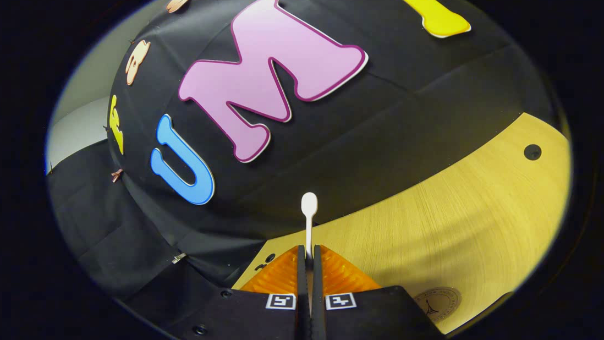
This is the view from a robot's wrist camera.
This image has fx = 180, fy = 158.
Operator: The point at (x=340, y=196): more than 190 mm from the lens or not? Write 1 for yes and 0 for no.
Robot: 1
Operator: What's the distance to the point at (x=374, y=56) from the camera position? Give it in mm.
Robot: 240 mm
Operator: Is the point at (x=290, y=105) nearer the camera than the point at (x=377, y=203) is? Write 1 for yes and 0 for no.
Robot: 1
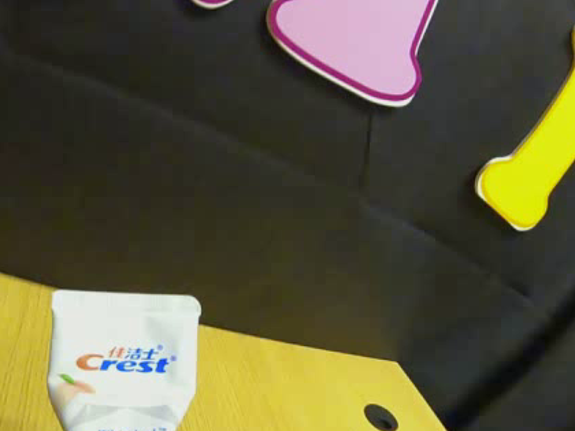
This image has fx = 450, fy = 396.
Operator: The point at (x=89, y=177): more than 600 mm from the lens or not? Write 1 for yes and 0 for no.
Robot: 0
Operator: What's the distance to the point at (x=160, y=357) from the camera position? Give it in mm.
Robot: 122 mm
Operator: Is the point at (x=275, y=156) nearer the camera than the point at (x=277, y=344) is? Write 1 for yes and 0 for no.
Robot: 1
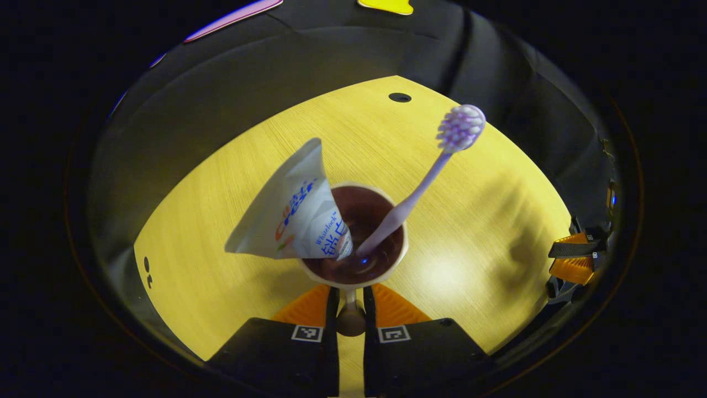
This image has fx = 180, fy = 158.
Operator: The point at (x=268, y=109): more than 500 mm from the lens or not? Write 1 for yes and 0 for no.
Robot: 0
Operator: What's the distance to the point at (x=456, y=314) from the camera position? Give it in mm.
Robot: 143 mm
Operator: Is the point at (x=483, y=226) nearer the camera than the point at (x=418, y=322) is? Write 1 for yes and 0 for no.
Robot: 0
